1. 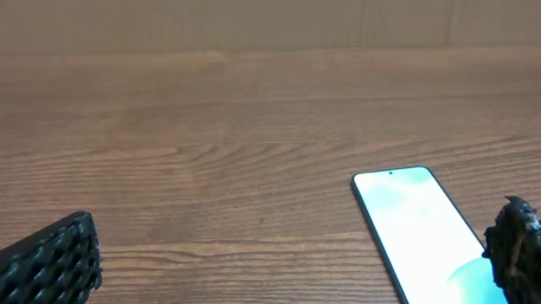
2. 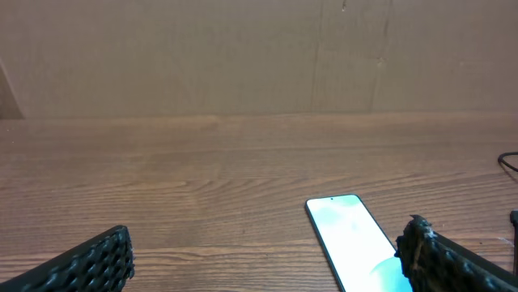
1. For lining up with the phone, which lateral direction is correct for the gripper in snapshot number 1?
Right.
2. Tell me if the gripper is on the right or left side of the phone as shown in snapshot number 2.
Left.
